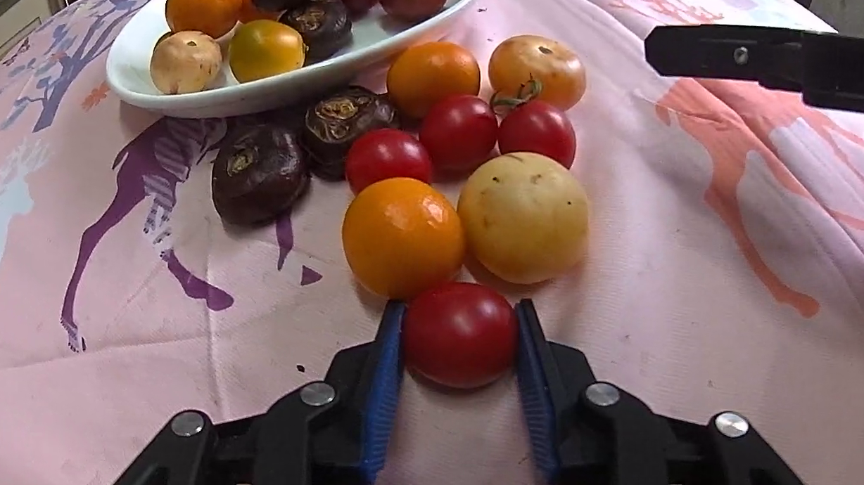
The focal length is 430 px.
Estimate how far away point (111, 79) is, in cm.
17.3
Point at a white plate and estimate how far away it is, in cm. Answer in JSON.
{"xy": [345, 62], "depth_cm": 16.5}
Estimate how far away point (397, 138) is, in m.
0.146
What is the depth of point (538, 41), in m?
0.184
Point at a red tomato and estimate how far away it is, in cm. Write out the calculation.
Pixel: (458, 329)
Opposite edges: (459, 282), (459, 388)
Span in pixels = 388 - 282 = 106 px
Real span ≈ 2.8 cm
Distance from the camera = focal length * real span / span in pixels = 430 * 2.8 / 106 = 11.4 cm
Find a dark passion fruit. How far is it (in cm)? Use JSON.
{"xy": [259, 177], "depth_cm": 14.8}
